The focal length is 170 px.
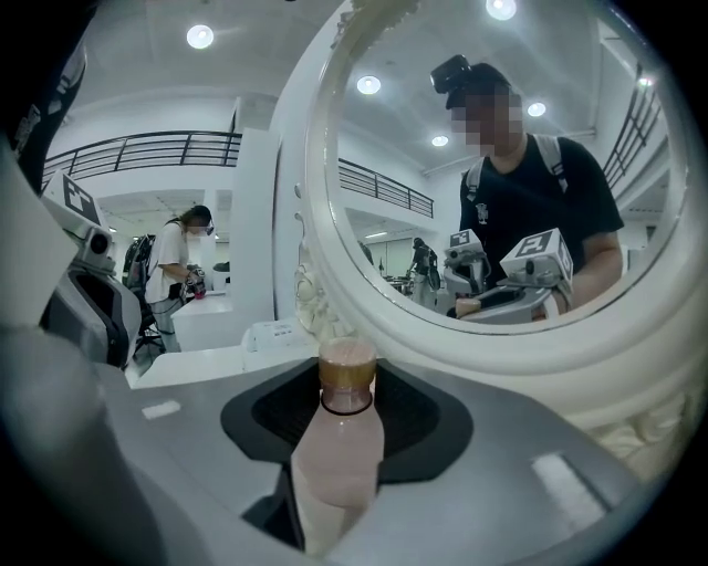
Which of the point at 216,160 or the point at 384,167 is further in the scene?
the point at 384,167

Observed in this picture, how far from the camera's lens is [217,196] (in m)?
2.203

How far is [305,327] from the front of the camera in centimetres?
33.3

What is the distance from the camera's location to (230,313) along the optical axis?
826 millimetres

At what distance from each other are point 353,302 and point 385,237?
12.493 feet

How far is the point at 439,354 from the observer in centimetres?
10.0

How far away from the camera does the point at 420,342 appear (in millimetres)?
115

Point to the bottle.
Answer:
(337, 442)

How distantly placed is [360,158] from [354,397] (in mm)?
4019

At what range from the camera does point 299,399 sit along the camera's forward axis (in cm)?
7.1

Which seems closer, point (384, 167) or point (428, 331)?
point (428, 331)

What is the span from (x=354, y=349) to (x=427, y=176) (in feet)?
17.289

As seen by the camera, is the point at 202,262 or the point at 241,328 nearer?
the point at 241,328

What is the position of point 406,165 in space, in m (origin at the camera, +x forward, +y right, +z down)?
(3.766, 1.398, -2.973)

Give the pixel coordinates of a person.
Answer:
(180,266)

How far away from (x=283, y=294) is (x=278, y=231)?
349 mm

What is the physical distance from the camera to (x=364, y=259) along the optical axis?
0.234 meters

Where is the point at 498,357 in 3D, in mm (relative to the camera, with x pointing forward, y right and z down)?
(74, 85, 46)

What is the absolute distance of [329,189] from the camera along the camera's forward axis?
0.276m
